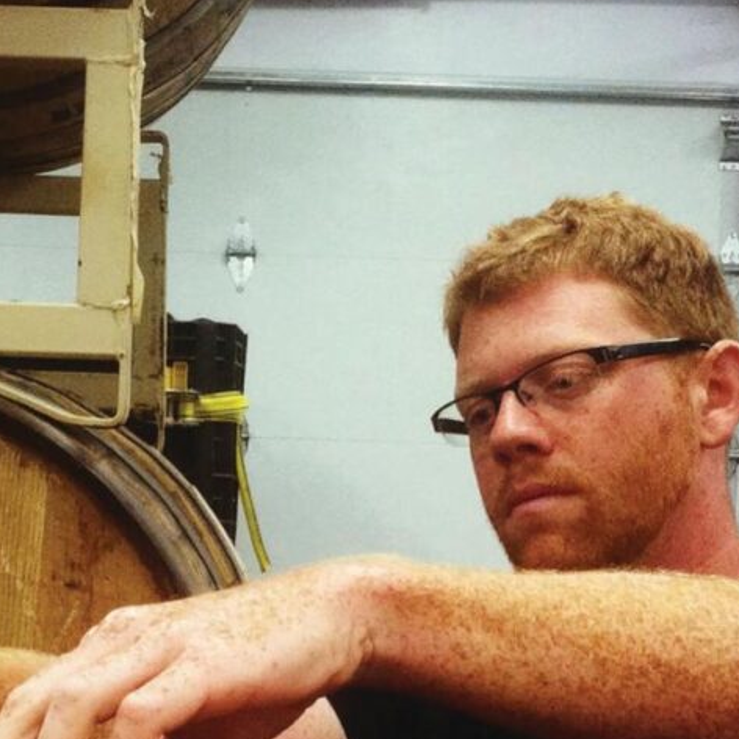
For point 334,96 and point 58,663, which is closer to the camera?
point 58,663

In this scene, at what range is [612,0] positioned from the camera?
17.3ft

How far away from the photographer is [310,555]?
4.86 meters

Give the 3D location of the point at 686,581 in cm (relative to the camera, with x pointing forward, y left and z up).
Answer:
(105, -29, -20)

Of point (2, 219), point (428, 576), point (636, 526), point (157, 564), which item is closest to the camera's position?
point (428, 576)

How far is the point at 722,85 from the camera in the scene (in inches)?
205

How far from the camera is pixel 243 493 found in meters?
4.51

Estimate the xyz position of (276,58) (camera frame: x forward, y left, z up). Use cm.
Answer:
(505, 42, 133)

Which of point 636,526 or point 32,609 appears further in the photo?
point 636,526

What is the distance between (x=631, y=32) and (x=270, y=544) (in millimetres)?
2736

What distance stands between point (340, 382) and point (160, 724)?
14.1ft

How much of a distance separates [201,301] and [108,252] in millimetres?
3370

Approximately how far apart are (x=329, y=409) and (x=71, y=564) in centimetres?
340

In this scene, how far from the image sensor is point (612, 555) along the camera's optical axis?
1.76 meters

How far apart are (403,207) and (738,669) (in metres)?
4.17

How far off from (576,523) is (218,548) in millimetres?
554

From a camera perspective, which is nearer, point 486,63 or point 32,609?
point 32,609

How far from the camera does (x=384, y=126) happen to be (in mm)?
5091

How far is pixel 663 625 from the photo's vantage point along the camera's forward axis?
3.23 ft

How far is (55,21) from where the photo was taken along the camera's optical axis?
1551 millimetres

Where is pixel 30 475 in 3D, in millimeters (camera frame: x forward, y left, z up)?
(1503, 466, -144)

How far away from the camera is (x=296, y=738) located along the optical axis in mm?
1622

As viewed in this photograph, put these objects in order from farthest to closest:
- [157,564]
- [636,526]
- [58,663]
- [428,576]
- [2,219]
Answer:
[2,219] > [636,526] > [157,564] > [428,576] > [58,663]
